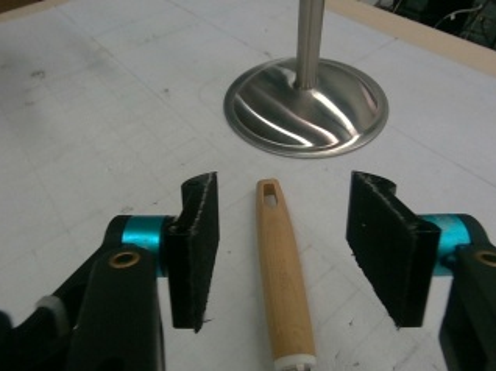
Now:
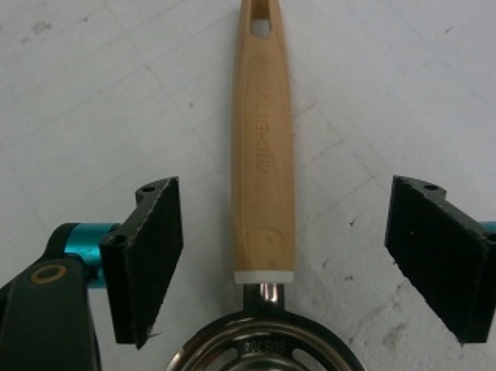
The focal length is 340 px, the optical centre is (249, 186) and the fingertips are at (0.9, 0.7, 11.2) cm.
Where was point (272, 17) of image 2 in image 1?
[276, 193]
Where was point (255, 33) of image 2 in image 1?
[267, 204]
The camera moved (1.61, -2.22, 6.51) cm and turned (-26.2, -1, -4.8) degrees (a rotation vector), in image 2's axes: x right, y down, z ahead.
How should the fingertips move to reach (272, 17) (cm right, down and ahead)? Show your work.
Match in image 1: (276, 193)
Lens distortion: small
Corrected for the turn = (276, 193) rotated by (26.2, 1, 4.8) degrees = (291, 30)
Parallax in x = 291 - 272 = 19 px
Pixels from centre = 291 - 249 = 42 px
Depth = (focal length * move right - pixels from centre * move ahead) / parallax = (340 * 1.61 - 42 * 6.51) / 19 = (547.4 - 273.42) / 19 = 273.98 / 19 = 14.4 cm
Right of the camera = (x - centre x) * depth / focal length = (272 - 249) * 14.4 / 340 = 1.0 cm
Down from the camera = (y - centre y) * depth / focal length = (17 - 186) * 14.4 / 340 = -7.2 cm
From the fingertips = (right, down, depth) - fingertips = (1.0, -7.2, 14.4) - (0.9, 0.7, 11.2) = (0.1, -7.9, 3.2) cm
If I closed now, would that point be between the fingertips? no
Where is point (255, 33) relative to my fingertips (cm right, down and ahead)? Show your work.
Match in image 1: (267, 204)
Lens distortion: small
Corrected for the turn = (267, 204) rotated by (26.2, 1, 4.8) degrees = (280, 43)
Parallax in x = 280 - 255 = 25 px
Pixels from centre = 280 - 249 = 31 px
Depth = (focal length * move right - pixels from centre * move ahead) / parallax = (340 * 1.61 - 31 * 6.51) / 25 = (547.4 - 201.81) / 25 = 345.59 / 25 = 13.8 cm
Right of the camera = (x - centre x) * depth / focal length = (255 - 249) * 13.8 / 340 = 0.2 cm
Down from the camera = (y - centre y) * depth / focal length = (33 - 186) * 13.8 / 340 = -6.2 cm
From the fingertips = (right, down, depth) - fingertips = (0.2, -6.2, 13.8) - (0.9, 0.7, 11.2) = (-0.7, -6.9, 2.6) cm
If I closed now, would that point be between the fingertips? no
